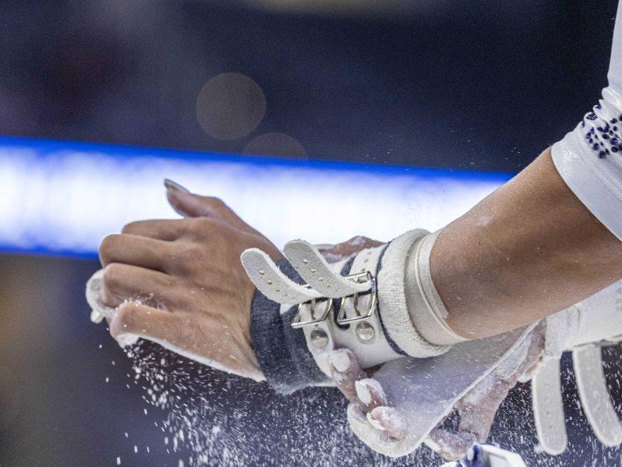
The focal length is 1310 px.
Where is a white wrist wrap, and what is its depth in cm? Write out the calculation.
Location: (348, 299)
Edges: (242, 262), (447, 346)
Size in the image = √((447 − 242)² + (346 − 262)²) = 222 px
Real size ≈ 12.0 cm
Distance from the camera = focal length × real size ÷ size in the image = 1310 × 12.0 ÷ 222 = 70.8 cm
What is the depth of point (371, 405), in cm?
73.9
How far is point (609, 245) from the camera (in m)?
0.61
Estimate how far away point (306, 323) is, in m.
0.72
